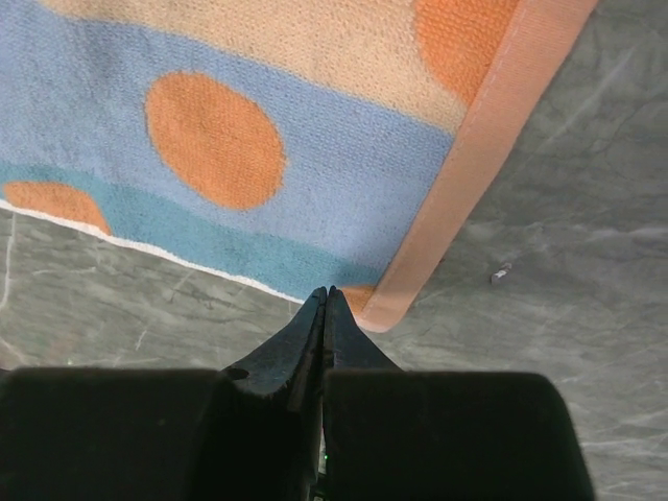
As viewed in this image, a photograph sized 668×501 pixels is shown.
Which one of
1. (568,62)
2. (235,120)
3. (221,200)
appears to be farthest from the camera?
(221,200)

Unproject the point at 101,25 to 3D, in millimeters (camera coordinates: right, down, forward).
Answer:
(-62, -58, 105)

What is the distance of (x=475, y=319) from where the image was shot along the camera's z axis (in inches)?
6.46

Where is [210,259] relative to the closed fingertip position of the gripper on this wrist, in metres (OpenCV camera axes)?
(-0.049, -0.014, 0.018)

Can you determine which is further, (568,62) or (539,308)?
(539,308)

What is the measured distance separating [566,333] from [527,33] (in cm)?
11.6

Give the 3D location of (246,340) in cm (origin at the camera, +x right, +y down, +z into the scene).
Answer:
(-4.9, 4.8, 21.2)

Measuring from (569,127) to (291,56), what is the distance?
0.239 ft

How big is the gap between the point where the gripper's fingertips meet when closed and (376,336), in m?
0.048

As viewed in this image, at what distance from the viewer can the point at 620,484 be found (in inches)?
9.48

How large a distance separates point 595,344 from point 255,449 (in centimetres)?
15.7

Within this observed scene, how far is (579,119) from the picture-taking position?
10.2 centimetres

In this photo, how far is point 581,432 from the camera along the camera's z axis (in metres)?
0.208

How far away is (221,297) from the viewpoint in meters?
0.190

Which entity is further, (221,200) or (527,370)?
(527,370)

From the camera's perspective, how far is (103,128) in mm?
129

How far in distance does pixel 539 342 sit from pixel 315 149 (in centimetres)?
12.0

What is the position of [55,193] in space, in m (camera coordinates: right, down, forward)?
(-0.109, -0.021, 0.154)

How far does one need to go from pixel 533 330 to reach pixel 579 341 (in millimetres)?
19

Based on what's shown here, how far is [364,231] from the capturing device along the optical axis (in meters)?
0.140

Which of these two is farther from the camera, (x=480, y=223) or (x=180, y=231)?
(x=180, y=231)

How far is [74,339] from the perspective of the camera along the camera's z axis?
25.7 cm

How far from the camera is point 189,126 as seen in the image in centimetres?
12.3

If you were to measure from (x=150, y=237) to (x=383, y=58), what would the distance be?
0.384 feet

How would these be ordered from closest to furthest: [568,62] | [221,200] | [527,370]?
[568,62] → [221,200] → [527,370]

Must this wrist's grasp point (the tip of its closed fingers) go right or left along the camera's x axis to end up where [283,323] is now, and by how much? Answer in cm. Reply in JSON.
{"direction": "left", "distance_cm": 2.2}

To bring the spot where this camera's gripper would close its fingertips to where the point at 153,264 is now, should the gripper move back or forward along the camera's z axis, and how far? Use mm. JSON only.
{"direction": "forward", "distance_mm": 34}
